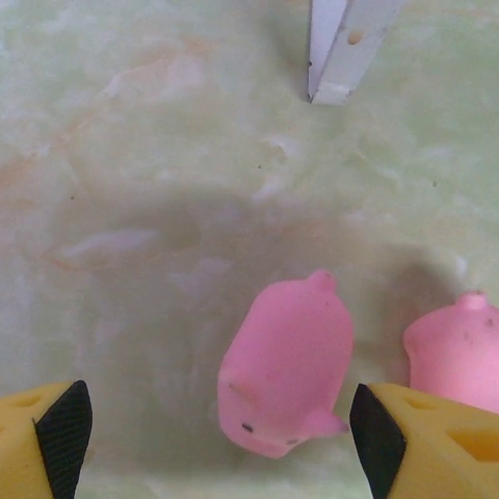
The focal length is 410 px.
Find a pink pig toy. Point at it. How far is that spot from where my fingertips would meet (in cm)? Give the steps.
Where the fingertips would meet: pixel (222, 377), depth ≈ 9.5 cm
Pink pig toy: pixel (285, 363), depth ≈ 10.0 cm
Forward = object depth − fingertip depth = 10.0 − 9.5 = 0.5 cm
Right of the fingertips ≈ 1.6 cm
Down from the fingertips ≈ -0.2 cm
Distance = √(forward² + right² + down²) = √(0.5² + 1.6² + (-0.2)²) = 1.7 cm
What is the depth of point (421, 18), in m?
0.143
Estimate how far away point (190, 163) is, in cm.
13.3
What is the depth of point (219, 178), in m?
0.132
